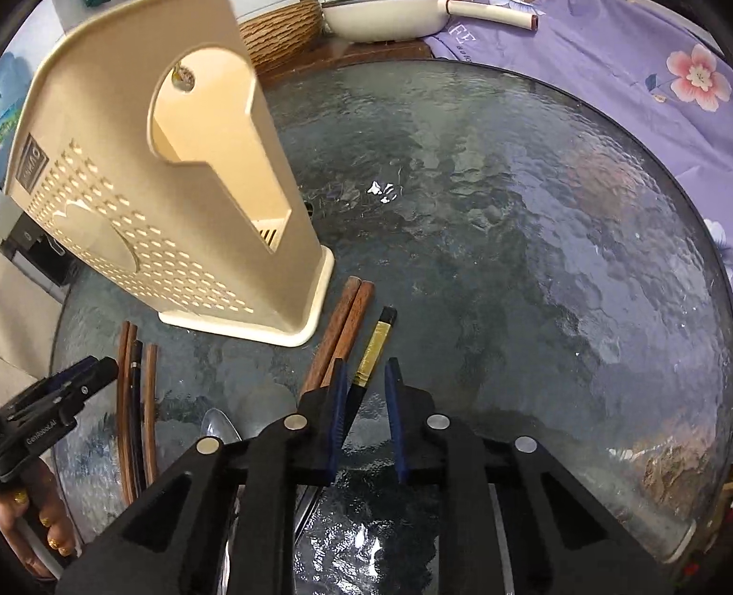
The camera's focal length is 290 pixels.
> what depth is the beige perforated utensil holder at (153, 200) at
approx. 0.057 m
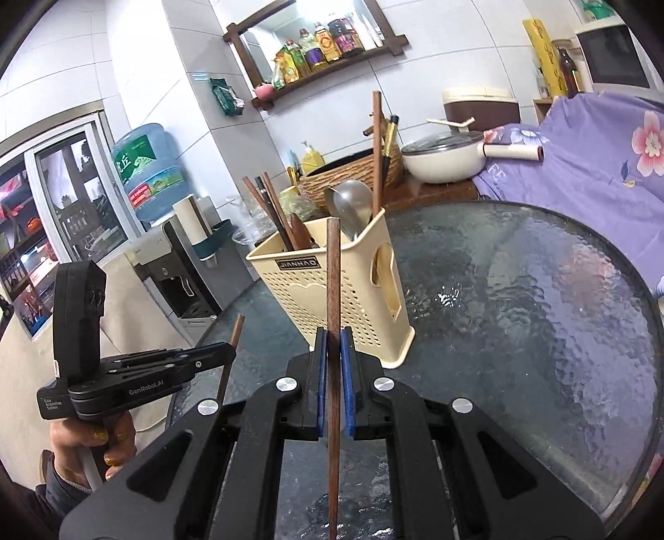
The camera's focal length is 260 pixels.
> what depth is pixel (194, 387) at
approx. 0.349 m
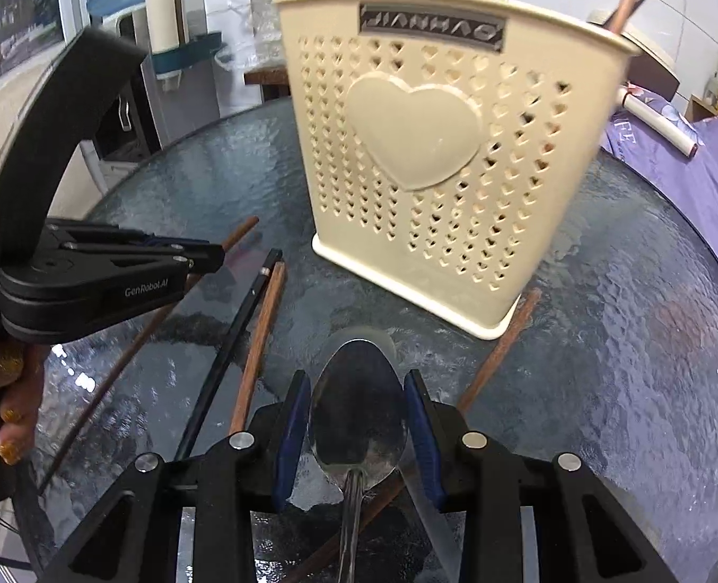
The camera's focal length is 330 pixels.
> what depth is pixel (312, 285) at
approx. 0.198 m
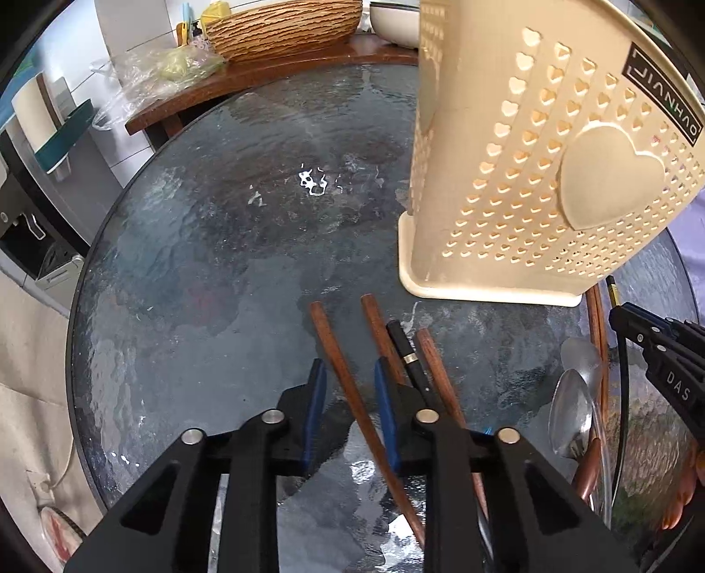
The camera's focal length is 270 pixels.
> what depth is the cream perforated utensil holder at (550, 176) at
approx. 0.064 m
